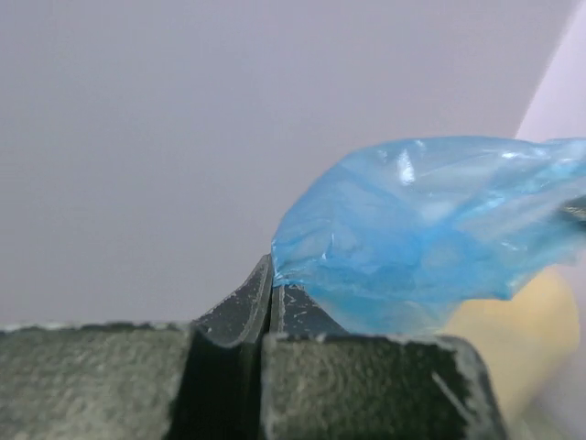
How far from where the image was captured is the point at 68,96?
352 mm

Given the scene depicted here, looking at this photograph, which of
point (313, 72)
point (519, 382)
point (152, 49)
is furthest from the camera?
point (519, 382)

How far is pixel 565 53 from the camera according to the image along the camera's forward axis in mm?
603

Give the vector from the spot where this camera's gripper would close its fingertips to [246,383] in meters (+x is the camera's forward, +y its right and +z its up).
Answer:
(-0.094, -0.001, -0.007)

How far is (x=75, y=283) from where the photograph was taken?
0.452 m

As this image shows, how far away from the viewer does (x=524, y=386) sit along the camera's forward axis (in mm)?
534

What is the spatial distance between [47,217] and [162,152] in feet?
0.475

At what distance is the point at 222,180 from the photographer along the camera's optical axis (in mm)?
476

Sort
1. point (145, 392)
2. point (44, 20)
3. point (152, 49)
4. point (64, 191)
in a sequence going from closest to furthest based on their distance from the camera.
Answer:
point (145, 392), point (44, 20), point (152, 49), point (64, 191)

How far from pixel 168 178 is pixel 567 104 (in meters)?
0.668

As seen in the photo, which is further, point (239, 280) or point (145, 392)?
point (239, 280)

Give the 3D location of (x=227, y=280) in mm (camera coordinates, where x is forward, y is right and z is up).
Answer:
(580, -104, -95)

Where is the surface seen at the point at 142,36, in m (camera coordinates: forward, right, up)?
(0.355, -0.149, 0.186)

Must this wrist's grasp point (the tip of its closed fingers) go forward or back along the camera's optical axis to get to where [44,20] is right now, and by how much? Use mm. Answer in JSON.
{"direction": "forward", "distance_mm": 167}

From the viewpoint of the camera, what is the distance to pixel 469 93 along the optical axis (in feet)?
1.914

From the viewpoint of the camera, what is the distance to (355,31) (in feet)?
1.468

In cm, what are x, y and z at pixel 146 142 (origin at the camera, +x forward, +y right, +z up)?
(40.7, -16.6, 9.1)

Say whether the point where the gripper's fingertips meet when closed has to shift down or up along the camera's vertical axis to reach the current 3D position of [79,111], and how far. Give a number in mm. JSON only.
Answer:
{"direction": "up", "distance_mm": 131}

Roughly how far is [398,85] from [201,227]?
0.349 meters

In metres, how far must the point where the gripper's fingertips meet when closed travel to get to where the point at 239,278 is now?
0.452

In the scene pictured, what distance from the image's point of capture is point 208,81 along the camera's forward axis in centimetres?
40.4

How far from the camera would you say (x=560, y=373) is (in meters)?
0.685

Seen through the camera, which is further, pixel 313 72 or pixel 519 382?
pixel 519 382

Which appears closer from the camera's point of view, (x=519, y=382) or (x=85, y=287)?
(x=85, y=287)

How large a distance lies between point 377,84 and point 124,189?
0.364 metres

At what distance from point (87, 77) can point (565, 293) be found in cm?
75.7

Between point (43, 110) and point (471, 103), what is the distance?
0.606m
